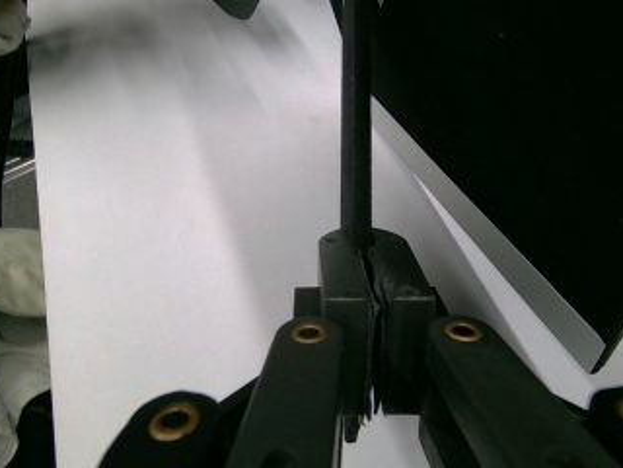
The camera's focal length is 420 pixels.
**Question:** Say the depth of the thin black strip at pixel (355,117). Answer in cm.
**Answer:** 10.3 centimeters

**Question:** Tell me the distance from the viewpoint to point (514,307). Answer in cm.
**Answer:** 16.3 centimeters

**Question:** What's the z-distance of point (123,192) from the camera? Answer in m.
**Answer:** 0.240 meters

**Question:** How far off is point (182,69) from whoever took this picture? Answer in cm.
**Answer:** 27.9 centimeters

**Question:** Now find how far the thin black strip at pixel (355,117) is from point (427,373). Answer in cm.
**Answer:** 6.1 centimeters

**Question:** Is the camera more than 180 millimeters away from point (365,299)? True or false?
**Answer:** false

